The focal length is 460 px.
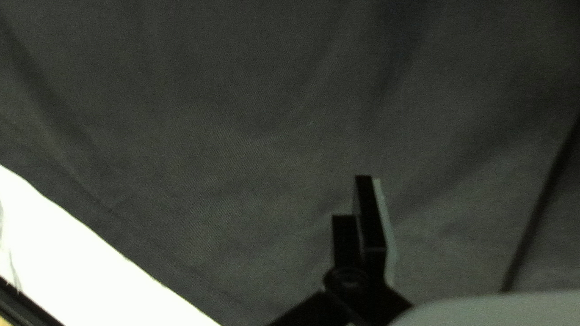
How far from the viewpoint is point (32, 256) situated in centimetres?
32.6

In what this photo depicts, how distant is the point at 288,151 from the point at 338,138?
0.023m

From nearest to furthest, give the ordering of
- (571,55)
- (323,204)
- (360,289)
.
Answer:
1. (360,289)
2. (571,55)
3. (323,204)

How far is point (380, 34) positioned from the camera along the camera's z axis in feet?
0.551

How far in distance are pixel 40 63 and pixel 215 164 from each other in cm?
10.8

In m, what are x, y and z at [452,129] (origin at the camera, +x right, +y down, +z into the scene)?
(0.061, -0.013, 0.171)

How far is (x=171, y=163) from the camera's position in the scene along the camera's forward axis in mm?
237

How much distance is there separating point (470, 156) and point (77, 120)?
200 millimetres

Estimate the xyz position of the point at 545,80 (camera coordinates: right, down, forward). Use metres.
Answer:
(0.086, -0.028, 0.151)

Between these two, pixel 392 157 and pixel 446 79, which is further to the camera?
pixel 392 157

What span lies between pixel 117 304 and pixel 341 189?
0.647 ft

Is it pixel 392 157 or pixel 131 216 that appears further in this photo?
pixel 131 216

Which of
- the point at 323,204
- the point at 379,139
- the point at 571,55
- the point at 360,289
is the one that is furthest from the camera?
the point at 323,204

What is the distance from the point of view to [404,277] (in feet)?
0.674

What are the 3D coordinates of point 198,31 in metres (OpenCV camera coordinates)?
(-0.038, -0.056, 0.201)

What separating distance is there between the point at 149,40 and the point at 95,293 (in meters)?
0.190

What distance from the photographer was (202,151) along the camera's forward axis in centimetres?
22.5

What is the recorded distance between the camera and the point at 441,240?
19.0cm

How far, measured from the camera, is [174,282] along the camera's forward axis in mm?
271

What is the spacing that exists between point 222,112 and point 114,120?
6.6 centimetres

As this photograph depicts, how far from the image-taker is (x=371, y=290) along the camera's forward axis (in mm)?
97

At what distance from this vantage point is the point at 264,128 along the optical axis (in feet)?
0.668

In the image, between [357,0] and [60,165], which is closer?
[357,0]
